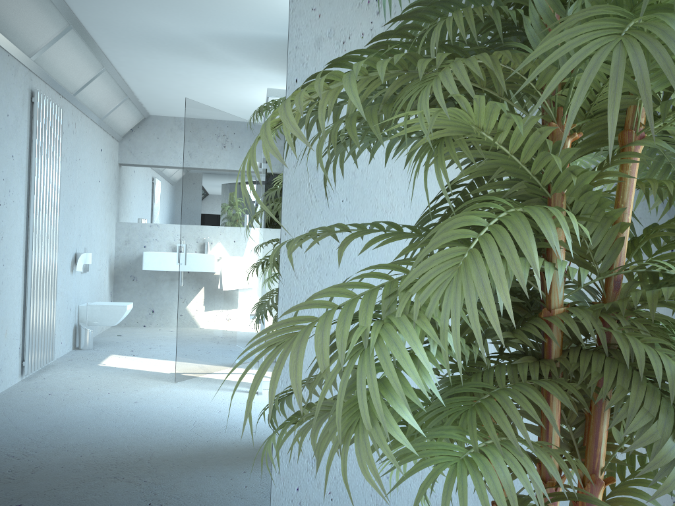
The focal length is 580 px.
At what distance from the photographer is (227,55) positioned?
1851 millimetres

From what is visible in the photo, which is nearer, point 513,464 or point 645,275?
point 513,464

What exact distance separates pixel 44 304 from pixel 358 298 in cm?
142

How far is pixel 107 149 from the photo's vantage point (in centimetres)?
180

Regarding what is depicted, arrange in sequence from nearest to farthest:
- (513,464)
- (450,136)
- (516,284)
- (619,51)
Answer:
(619,51), (513,464), (450,136), (516,284)

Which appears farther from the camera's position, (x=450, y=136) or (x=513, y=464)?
(x=450, y=136)

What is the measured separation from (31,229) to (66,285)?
0.20 meters

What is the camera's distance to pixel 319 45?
1879 mm

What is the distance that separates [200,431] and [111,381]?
0.32 meters

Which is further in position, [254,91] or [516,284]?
[254,91]

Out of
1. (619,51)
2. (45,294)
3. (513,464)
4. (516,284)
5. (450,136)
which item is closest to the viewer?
(619,51)

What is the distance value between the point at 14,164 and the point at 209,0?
2.56 feet

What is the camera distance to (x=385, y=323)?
26.1 inches

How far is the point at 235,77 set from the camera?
186cm

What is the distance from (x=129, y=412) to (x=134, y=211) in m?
0.63

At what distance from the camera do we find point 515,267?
24.8 inches

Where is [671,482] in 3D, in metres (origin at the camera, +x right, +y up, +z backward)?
(0.35, -0.24, -0.61)

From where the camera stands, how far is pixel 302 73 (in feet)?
6.14

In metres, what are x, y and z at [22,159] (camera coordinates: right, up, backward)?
(-0.95, 0.28, -1.76)

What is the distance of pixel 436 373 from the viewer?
0.96 metres

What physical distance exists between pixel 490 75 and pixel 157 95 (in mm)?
1304

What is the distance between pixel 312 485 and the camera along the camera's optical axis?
74.5 inches

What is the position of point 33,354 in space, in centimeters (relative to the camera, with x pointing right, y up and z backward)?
(-92, -31, -177)
